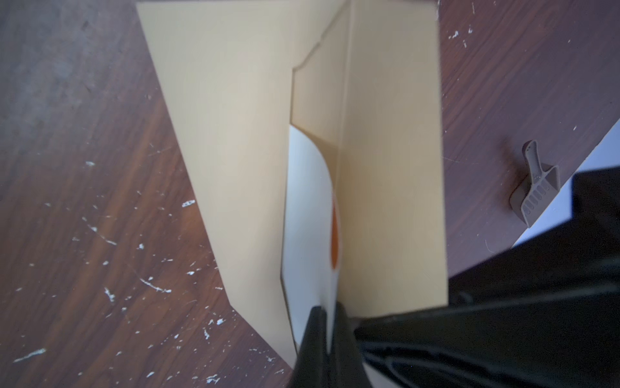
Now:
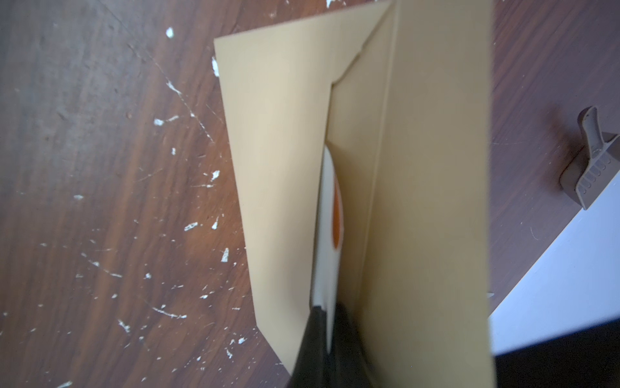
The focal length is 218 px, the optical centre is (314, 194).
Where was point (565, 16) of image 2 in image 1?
[513, 67]
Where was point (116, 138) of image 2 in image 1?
[134, 115]
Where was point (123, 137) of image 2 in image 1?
[140, 114]
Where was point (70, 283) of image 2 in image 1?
[66, 244]
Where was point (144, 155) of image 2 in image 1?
[156, 133]
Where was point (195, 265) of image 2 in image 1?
[186, 242]
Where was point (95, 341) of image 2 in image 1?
[79, 307]
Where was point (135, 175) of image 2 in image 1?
[145, 150]
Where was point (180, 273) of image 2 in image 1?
[172, 248]
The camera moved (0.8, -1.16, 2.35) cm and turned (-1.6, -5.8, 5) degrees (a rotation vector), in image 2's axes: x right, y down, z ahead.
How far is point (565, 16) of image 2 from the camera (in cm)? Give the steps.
Same point in image 1: (513, 67)
Lens distortion: small, but non-square pixels can throw off triangulation
Depth ≈ 21.0 cm
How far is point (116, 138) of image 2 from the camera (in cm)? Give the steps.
Same point in image 1: (134, 115)
Lens distortion: small
Corrected for the turn = (134, 115) rotated by (1.6, 5.8, -5) degrees = (161, 128)
Shift in x = 161 - 116 = 45 px
Pixels from centre = 161 - 314 = -153 px
Depth = (focal length × move right - pixels from centre × move ahead) / shift = (218 × 0.8 - (-153) × 2.35) / 45 = (174.4 - (-359.55)) / 45 = 533.95 / 45 = 11.9 cm
